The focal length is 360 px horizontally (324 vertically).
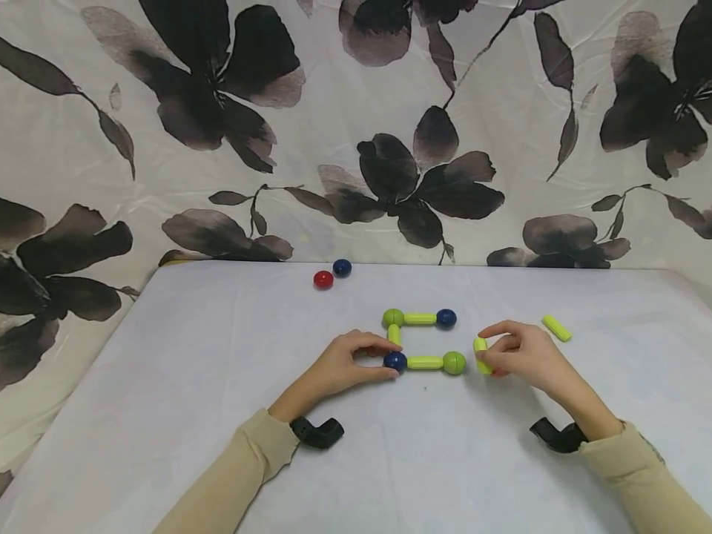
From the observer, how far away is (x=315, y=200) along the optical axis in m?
0.600

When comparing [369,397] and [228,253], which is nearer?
[369,397]

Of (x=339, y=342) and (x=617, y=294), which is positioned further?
(x=617, y=294)

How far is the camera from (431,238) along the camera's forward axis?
64.0cm

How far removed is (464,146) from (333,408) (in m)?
0.442

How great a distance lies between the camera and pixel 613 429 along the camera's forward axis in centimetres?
33.3

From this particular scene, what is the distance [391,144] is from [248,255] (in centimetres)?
36.9

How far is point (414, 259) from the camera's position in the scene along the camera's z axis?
0.685 meters

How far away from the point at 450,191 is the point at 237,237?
389 mm

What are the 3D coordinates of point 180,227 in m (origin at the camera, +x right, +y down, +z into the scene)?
(-0.303, -0.077, 0.666)

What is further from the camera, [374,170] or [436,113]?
[374,170]

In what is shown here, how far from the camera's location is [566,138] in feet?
1.479

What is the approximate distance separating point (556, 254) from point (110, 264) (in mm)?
762

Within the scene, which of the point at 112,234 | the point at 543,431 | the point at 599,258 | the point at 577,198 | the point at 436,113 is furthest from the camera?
the point at 599,258

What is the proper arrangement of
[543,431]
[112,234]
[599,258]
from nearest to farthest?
1. [543,431]
2. [112,234]
3. [599,258]

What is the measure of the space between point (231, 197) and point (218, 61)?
8.86 inches

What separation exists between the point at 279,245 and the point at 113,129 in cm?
29.5

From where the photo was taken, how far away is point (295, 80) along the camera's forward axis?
17.74 inches

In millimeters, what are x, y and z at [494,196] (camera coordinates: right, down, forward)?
(223, -127, 558)

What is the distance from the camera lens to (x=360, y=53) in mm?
426

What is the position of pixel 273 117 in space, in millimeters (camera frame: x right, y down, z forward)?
(-109, -223, 498)

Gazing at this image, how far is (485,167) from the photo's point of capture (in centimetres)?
51.9

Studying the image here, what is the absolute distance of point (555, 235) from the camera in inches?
23.80
